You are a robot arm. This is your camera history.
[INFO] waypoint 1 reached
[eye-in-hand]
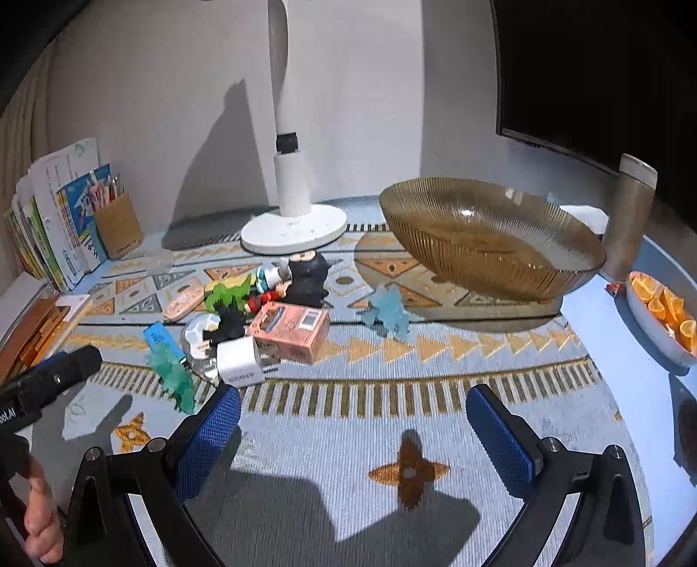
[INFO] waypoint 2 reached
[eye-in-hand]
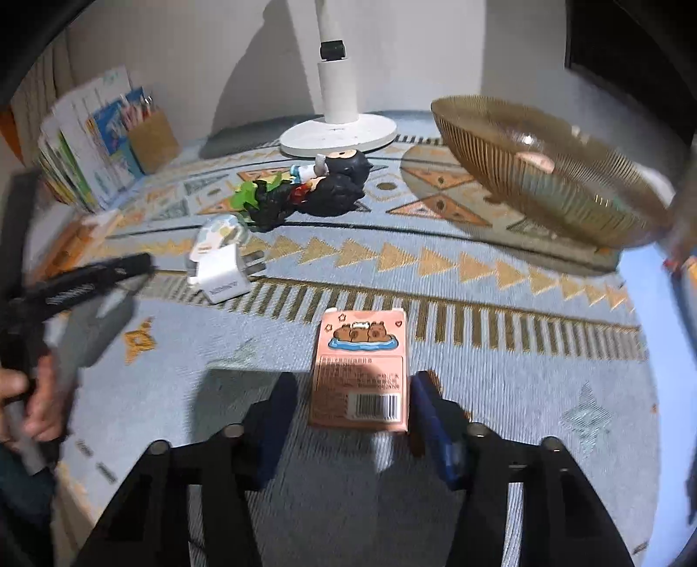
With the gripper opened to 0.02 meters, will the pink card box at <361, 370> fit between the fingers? No
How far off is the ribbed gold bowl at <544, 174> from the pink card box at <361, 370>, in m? Around 0.148 meters
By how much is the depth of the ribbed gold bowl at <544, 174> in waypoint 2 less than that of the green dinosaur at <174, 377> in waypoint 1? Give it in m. 0.036 meters
